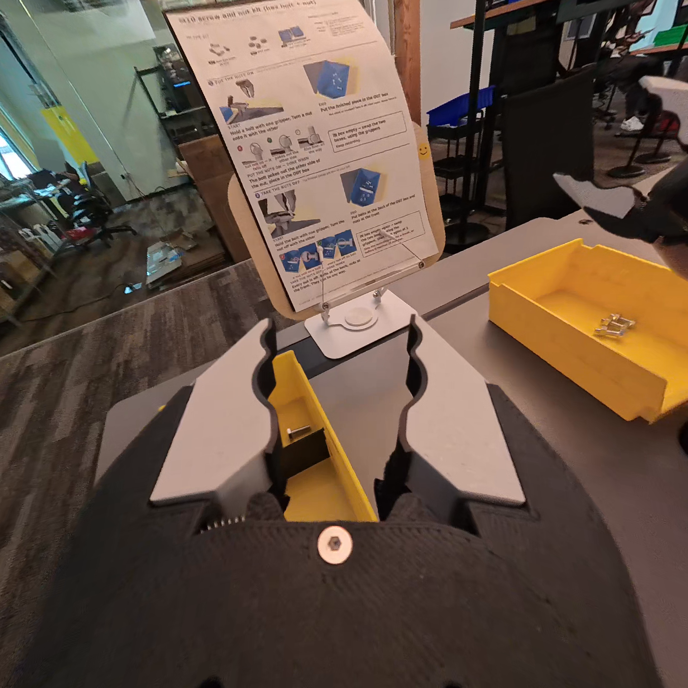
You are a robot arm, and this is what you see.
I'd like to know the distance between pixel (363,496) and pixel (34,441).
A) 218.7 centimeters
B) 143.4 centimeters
A
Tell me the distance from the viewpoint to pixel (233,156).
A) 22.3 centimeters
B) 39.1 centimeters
B
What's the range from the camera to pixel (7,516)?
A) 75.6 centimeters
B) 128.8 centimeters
B
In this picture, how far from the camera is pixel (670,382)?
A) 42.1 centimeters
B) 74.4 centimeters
A
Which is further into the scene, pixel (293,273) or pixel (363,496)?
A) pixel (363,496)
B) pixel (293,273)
B
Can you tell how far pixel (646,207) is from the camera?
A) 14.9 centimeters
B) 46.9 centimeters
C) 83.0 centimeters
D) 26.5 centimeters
D
